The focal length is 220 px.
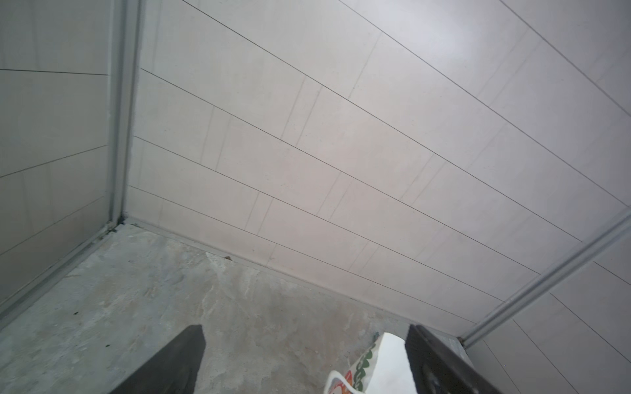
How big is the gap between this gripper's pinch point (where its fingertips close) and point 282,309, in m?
0.492

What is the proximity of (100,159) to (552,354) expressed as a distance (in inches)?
48.14

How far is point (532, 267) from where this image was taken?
677 millimetres

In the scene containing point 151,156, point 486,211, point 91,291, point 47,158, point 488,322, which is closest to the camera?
point 47,158

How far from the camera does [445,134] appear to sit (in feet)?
1.611

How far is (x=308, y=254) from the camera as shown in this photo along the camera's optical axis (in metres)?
0.639

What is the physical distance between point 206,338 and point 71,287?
0.244m

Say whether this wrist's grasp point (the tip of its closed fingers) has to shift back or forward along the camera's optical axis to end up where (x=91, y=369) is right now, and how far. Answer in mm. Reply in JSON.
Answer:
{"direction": "forward", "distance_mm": 225}

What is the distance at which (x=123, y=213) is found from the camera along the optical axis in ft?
1.822

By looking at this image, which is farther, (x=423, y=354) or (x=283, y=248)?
(x=283, y=248)

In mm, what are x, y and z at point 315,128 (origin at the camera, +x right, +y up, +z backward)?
(23, 167, -482)

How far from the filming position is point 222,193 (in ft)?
1.795

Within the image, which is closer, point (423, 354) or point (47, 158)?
point (423, 354)

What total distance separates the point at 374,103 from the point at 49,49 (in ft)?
1.656

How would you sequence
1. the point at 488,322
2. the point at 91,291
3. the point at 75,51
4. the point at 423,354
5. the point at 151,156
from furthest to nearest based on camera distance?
the point at 488,322 → the point at 151,156 → the point at 91,291 → the point at 75,51 → the point at 423,354

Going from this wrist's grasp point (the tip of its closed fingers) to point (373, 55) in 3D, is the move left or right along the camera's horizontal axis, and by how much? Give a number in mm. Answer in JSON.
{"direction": "right", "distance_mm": 131}

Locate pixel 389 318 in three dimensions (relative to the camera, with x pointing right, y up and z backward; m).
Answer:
(0.274, -0.327, -0.710)

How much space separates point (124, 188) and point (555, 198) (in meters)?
1.082

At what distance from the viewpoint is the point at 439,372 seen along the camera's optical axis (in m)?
0.073

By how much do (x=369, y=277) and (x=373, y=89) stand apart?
1.623ft

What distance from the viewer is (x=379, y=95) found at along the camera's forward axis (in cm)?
45.2

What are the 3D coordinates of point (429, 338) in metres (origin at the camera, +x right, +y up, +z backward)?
(0.047, -0.045, -0.082)

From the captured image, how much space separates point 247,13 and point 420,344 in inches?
19.64

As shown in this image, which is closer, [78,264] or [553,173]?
[78,264]

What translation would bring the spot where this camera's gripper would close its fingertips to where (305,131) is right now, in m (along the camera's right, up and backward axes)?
(0.000, 0.212, -0.391)

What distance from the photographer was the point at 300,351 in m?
0.486

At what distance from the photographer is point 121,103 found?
40.6cm
